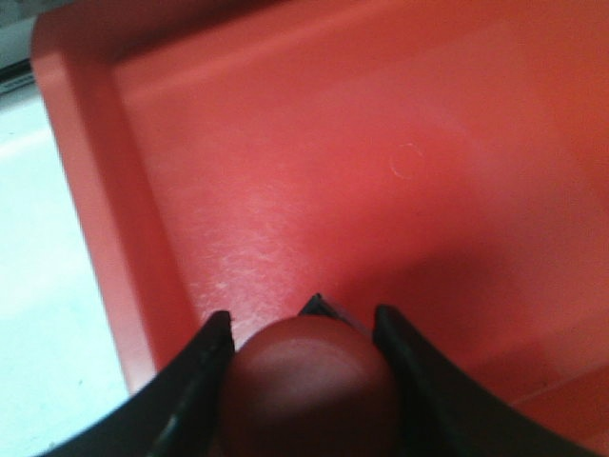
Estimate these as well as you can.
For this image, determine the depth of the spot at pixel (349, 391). 88 millimetres.
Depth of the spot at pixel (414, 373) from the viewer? The depth is 83 millimetres.
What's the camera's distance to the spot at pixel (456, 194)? Estimated at 211 millimetres.
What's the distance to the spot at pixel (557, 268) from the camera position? The camera is 201 millimetres from the spot at pixel (557, 268).
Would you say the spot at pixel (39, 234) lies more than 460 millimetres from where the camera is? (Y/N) N
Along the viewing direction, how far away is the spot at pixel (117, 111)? Maybe 222 millimetres.
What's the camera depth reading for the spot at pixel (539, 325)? Looks like 197 millimetres.
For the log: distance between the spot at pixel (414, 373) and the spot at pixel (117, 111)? Around 191 millimetres.
